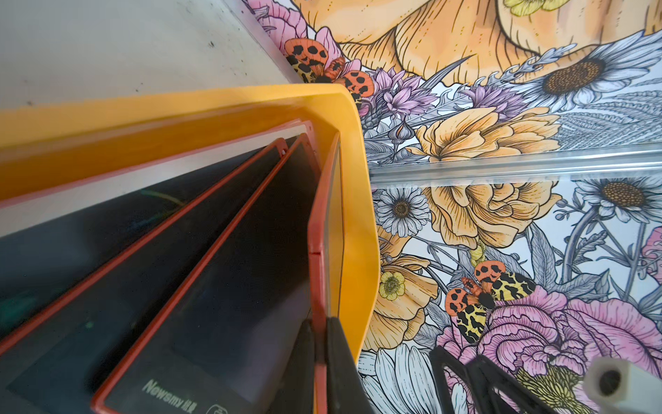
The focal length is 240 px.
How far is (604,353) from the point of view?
392 mm

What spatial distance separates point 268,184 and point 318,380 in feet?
0.43

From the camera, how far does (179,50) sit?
153mm

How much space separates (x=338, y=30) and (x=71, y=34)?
0.23 m

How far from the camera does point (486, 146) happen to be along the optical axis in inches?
17.80

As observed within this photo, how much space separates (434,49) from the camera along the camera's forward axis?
0.27 metres

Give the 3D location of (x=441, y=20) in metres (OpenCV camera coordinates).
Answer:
(0.112, -0.178, 0.238)

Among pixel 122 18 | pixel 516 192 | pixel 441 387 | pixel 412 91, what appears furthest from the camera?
pixel 516 192

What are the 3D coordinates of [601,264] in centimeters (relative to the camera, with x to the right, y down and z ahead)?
(45.3, 8.9, 41.4)

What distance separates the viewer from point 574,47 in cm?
25.6

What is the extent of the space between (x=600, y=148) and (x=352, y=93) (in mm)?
444

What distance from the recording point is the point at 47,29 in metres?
0.10

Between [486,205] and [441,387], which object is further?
[486,205]

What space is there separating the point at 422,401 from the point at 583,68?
55.5cm

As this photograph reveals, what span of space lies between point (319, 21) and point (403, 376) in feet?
1.95

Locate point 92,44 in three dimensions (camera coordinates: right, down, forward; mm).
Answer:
(-121, -77, 112)

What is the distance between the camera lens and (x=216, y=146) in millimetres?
157

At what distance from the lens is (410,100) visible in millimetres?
354

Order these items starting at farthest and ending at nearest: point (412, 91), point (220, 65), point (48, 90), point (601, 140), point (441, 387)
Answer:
point (601, 140)
point (412, 91)
point (441, 387)
point (220, 65)
point (48, 90)

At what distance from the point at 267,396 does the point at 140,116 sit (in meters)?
0.17

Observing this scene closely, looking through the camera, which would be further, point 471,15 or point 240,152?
point 471,15

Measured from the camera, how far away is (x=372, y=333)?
21.47 inches

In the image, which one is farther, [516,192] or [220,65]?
[516,192]
